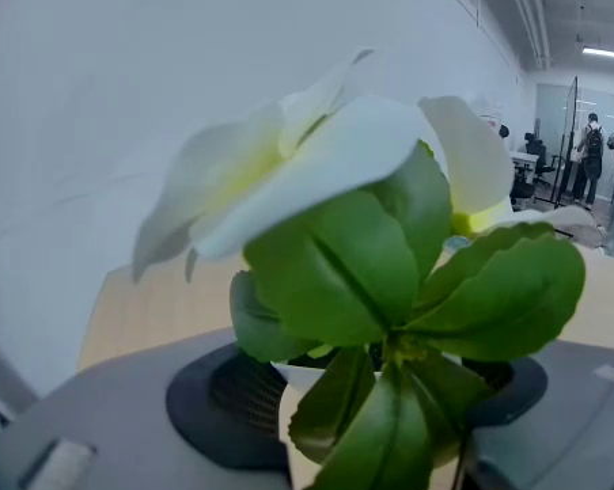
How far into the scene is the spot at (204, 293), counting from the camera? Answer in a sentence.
The spot at (204, 293) lies at roughly 0.385 meters from the camera.

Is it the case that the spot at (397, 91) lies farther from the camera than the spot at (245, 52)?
yes

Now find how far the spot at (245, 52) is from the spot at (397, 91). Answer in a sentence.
Taking depth into account, the spot at (397, 91) and the spot at (245, 52) are 0.711 meters apart.

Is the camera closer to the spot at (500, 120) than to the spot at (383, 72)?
no

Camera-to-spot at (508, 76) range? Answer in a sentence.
The z-distance from the camera to the spot at (508, 76) is 1.451 meters.

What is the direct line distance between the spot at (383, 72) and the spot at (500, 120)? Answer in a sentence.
The segment joining the spot at (383, 72) and the spot at (500, 120) has a length of 1.367 meters.

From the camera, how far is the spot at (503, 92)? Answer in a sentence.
The estimated depth of the spot at (503, 92) from the camera is 1.462 meters.

